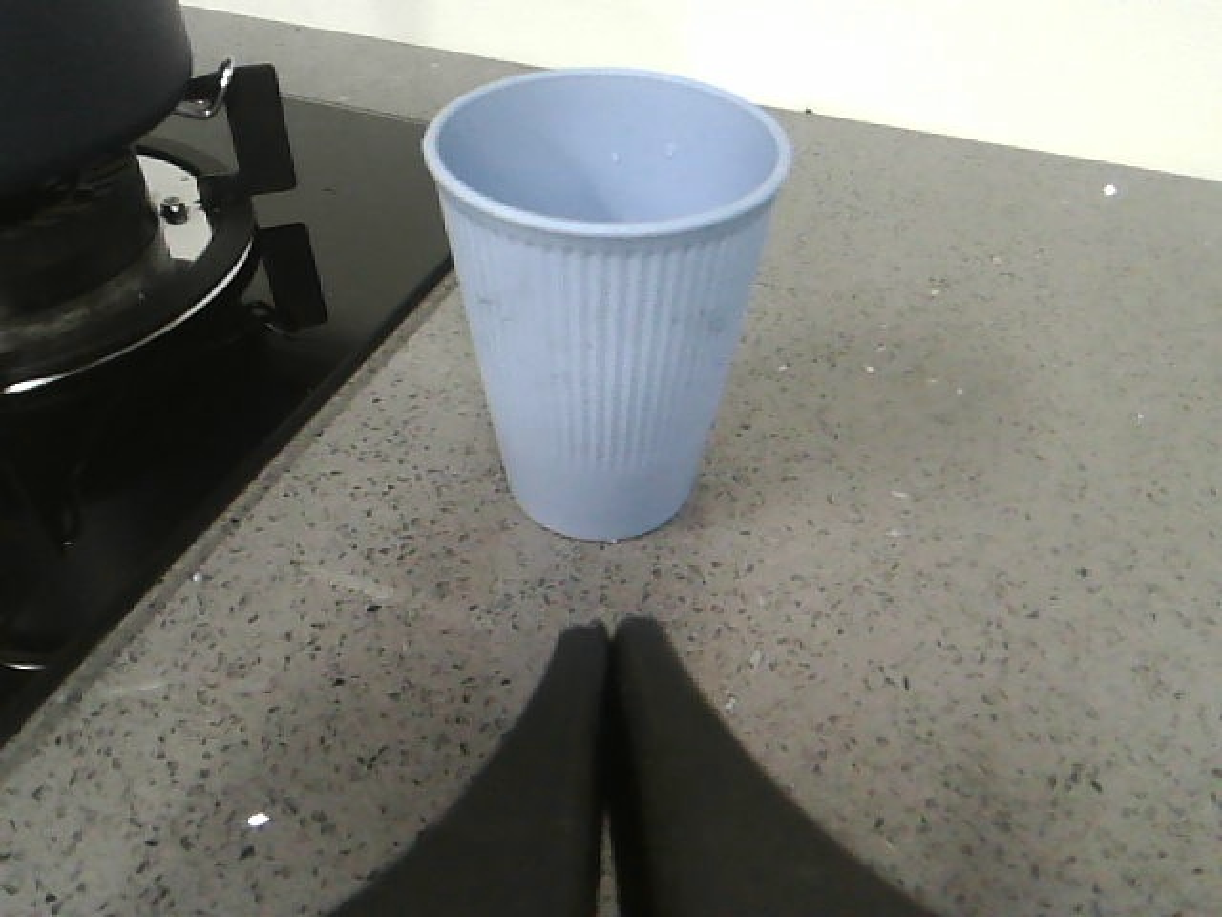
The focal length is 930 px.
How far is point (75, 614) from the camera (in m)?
0.23
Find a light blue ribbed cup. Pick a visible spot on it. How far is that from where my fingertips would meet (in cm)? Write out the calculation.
Where the fingertips would meet: pixel (624, 692), depth ≈ 11.7 cm
Light blue ribbed cup: pixel (608, 195), depth ≈ 25.9 cm
Forward = object depth − fingertip depth = 25.9 − 11.7 = 14.2 cm
Right of the fingertips ≈ -0.4 cm
Down from the fingertips ≈ -9.9 cm
Total distance = √(forward² + right² + down²) = √(14.2² + (-0.4)² + (-9.9)²) = 17.3 cm
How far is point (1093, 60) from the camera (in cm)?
42.5
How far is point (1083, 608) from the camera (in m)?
0.25
